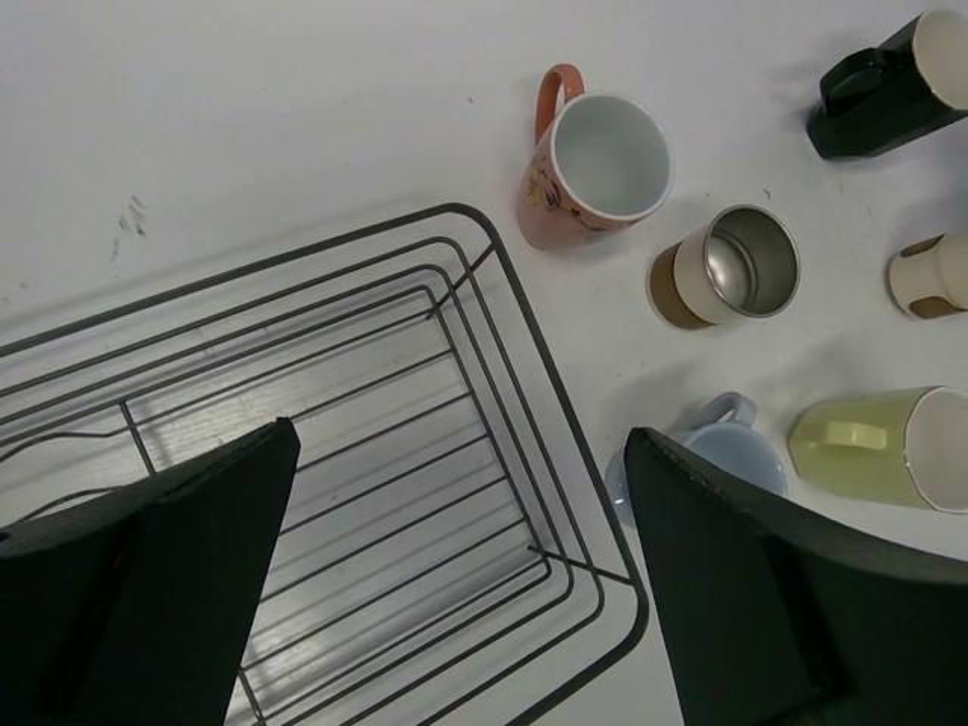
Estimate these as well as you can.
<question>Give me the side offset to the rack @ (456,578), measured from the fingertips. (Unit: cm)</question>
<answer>left 1.2 cm</answer>
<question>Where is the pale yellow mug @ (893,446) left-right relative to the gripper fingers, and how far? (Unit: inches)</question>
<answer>right 10.7 in</answer>
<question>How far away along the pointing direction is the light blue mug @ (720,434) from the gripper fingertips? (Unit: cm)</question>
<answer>12.3 cm</answer>
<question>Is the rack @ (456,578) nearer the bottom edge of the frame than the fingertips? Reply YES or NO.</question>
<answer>YES</answer>
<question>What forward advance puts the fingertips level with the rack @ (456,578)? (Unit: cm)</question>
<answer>6.0 cm</answer>
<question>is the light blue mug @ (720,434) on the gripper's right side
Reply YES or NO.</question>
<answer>YES</answer>
